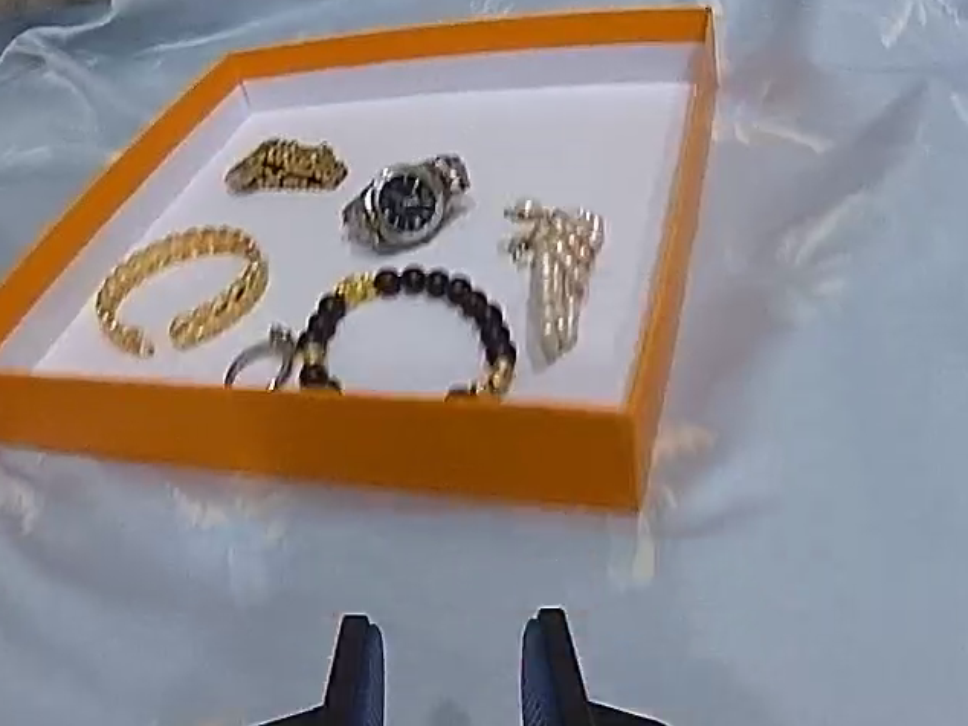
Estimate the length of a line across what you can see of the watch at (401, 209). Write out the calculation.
Real size ~ 4.1 cm
Endpoints: (364, 245), (457, 157)
Size in the image = sqrt((457 - 364)**2 + (245 - 157)**2) = 128 px
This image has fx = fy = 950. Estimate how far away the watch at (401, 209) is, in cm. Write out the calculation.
Distance = focal length * real size / size in the image = 950 * 4.1 / 128 = 30.4 cm
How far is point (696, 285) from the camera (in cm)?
24.9
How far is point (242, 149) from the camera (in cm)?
37.7
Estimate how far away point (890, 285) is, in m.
0.226
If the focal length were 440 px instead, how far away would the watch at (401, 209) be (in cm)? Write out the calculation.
Distance = focal length * real size / size in the image = 440 * 4.1 / 128 = 14.1 cm
